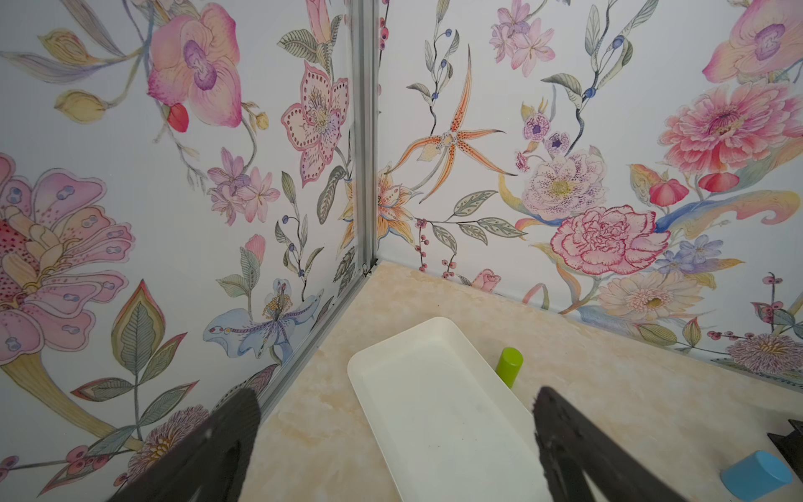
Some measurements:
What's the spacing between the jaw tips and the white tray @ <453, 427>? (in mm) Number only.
343
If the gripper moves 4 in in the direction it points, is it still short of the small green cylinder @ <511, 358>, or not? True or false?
true
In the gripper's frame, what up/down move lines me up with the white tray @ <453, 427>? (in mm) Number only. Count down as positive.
+288
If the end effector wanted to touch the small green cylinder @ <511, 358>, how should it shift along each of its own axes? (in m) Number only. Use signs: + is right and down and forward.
(+0.163, +0.229, +0.228)
